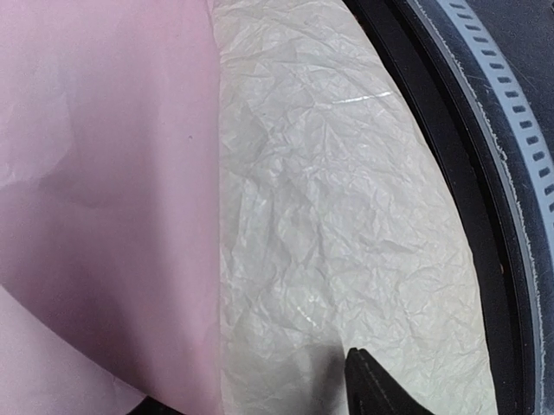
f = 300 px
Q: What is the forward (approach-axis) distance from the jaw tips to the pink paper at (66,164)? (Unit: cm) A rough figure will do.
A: 5 cm.
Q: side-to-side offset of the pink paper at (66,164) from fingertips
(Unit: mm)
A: Left by 93 mm.
